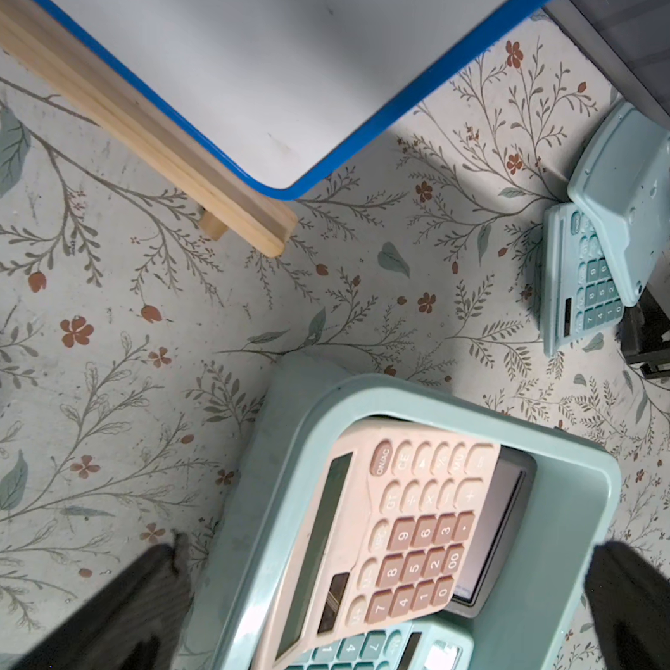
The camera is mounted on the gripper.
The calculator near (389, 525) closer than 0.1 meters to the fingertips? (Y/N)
N
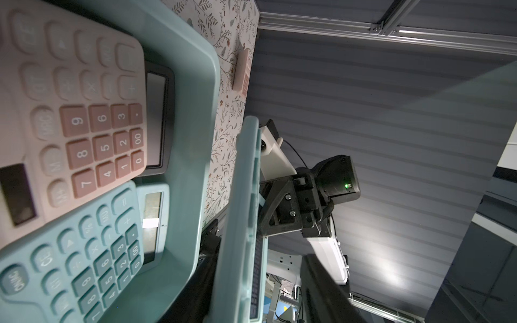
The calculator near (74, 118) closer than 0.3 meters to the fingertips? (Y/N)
Y
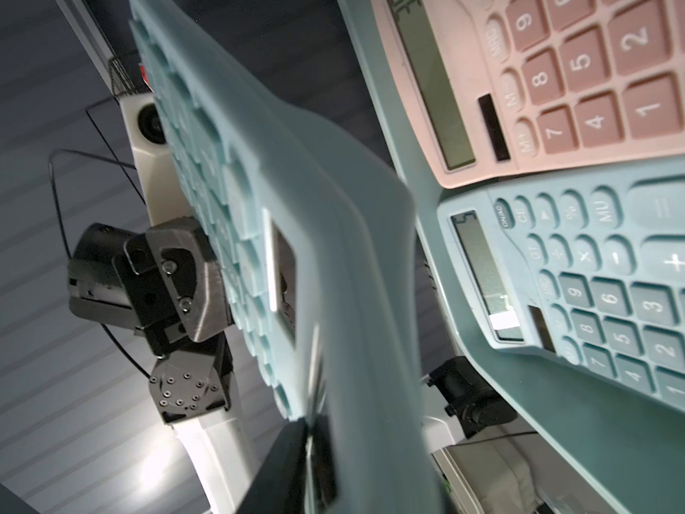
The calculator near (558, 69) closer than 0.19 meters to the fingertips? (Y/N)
Y
